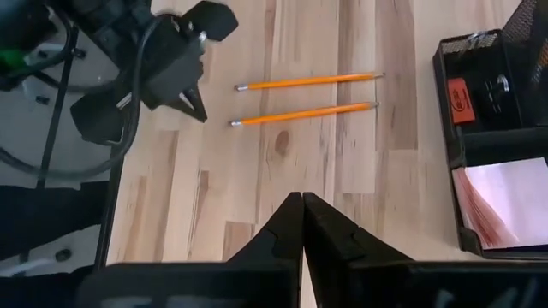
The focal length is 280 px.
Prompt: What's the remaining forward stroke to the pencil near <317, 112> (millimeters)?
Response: Roughly 233 millimeters

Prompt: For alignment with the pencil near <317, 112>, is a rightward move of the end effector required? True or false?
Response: True

